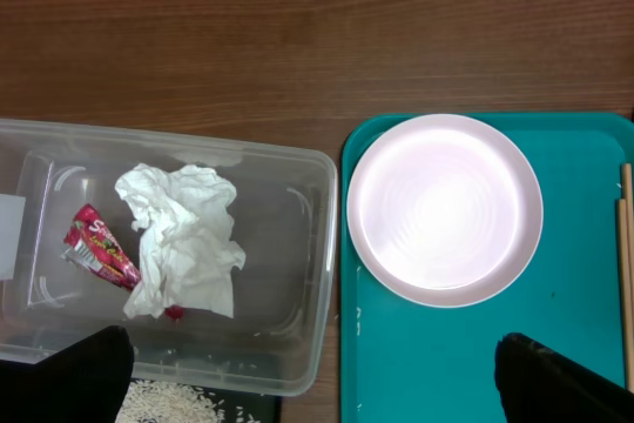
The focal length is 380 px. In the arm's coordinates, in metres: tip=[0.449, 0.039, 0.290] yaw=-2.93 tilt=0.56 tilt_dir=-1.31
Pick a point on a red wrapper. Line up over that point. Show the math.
Red wrapper: pixel (94, 252)
Where the gripper would land: (320, 283)
Offset right in the picture ~ -0.210 m
Offset up in the picture ~ 0.021 m
Picture right, in the arm's axes = (cos(yaw), sin(yaw)) = (cos(-2.93), sin(-2.93)) = (-0.978, -0.210)
Picture up, in the arm's axes = (-sin(yaw), cos(yaw)) = (0.210, -0.978)
Move = offset right * picture right + offset up * picture up = -0.210 * (-0.978, -0.210) + 0.021 * (0.210, -0.978) = (0.210, 0.024) m
Target = tip + move = (0.449, 0.039) + (0.210, 0.024) = (0.659, 0.063) m
Length of the move = sqrt(0.210**2 + 0.024**2) = 0.211 m
Lined up before the move (within 0.02 m)? 0.211 >= 0.02, so no
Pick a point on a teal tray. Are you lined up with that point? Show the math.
Teal tray: pixel (417, 357)
Where the gripper would land: (320, 283)
Offset right in the picture ~ 0.096 m
Offset up in the picture ~ -0.078 m
Picture right, in the arm's axes = (cos(yaw), sin(yaw)) = (cos(-2.93), sin(-2.93)) = (-0.978, -0.210)
Picture up, in the arm's axes = (-sin(yaw), cos(yaw)) = (0.210, -0.978)
Move = offset right * picture right + offset up * picture up = 0.096 * (-0.978, -0.210) + (-0.078) * (0.210, -0.978) = (-0.110, 0.056) m
Target = tip + move = (0.449, 0.039) + (-0.110, 0.056) = (0.339, 0.095) m
Length of the move = sqrt((-0.110)**2 + 0.056**2) = 0.123 m
Lined up (within 0.02 m)? 0.123 >= 0.02, so no
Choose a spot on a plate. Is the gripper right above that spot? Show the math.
Plate: pixel (446, 210)
Where the gripper would land: (320, 283)
Offset right in the picture ~ 0.126 m
Offset up in the picture ~ 0.067 m
Picture right, in the arm's axes = (cos(yaw), sin(yaw)) = (cos(-2.93), sin(-2.93)) = (-0.978, -0.210)
Picture up, in the arm's axes = (-sin(yaw), cos(yaw)) = (0.210, -0.978)
Move = offset right * picture right + offset up * picture up = 0.126 * (-0.978, -0.210) + 0.067 * (0.210, -0.978) = (-0.109, -0.092) m
Target = tip + move = (0.449, 0.039) + (-0.109, -0.092) = (0.340, -0.053) m
Length of the move = sqrt((-0.109)**2 + (-0.092)**2) = 0.143 m
Lined up (within 0.02 m)? 0.143 >= 0.02, so no
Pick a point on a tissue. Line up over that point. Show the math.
Tissue: pixel (177, 200)
Where the gripper would land: (320, 283)
Offset right in the picture ~ -0.131 m
Offset up in the picture ~ 0.069 m
Picture right, in the arm's axes = (cos(yaw), sin(yaw)) = (cos(-2.93), sin(-2.93)) = (-0.978, -0.210)
Picture up, in the arm's axes = (-sin(yaw), cos(yaw)) = (0.210, -0.978)
Move = offset right * picture right + offset up * picture up = -0.131 * (-0.978, -0.210) + 0.069 * (0.210, -0.978) = (0.143, -0.040) m
Target = tip + move = (0.449, 0.039) + (0.143, -0.040) = (0.592, -0.001) m
Length of the move = sqrt(0.143**2 + (-0.040)**2) = 0.148 m
Lined up before the move (within 0.02 m)? 0.148 >= 0.02, so no
